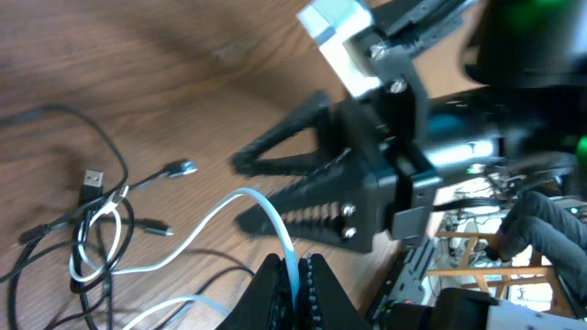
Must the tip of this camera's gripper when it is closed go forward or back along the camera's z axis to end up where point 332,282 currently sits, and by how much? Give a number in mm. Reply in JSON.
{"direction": "back", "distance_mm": 22}

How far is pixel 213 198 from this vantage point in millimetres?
346

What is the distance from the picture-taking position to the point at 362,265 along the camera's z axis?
0.47 m

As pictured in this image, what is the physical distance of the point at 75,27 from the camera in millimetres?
301

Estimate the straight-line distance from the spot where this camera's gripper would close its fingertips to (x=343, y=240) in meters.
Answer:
0.08

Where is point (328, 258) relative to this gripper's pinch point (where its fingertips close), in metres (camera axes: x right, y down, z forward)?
(0.049, 0.100, 0.335)

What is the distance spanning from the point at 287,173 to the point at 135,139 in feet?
0.62

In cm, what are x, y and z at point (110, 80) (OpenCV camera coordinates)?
(-19.4, -8.9, 30.9)

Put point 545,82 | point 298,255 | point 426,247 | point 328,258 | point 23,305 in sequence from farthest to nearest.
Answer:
point 426,247 → point 328,258 → point 298,255 → point 23,305 → point 545,82

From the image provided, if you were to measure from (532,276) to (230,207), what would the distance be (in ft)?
6.19

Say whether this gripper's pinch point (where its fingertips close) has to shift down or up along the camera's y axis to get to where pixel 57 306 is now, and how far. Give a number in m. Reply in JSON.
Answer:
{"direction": "down", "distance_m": 0.081}

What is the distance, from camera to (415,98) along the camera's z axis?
144mm

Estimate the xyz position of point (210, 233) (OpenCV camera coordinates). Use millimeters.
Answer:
(-95, 76, 334)

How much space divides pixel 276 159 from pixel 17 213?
217 millimetres

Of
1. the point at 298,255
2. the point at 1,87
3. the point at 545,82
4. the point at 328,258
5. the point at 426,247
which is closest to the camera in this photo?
the point at 545,82

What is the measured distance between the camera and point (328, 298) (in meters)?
0.07

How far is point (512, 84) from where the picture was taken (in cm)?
15.5

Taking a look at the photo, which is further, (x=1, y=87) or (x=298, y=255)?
(x=298, y=255)

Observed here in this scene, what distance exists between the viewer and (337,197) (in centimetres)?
14.5

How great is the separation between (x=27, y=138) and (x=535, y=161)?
0.38 m

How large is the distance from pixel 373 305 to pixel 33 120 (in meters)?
0.47

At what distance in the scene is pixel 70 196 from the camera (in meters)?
0.26

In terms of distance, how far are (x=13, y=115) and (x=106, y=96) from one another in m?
0.07

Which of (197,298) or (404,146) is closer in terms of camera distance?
(404,146)

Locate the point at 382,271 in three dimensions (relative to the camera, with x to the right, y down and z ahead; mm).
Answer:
(145, 177, 495)

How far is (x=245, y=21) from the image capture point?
0.45 m
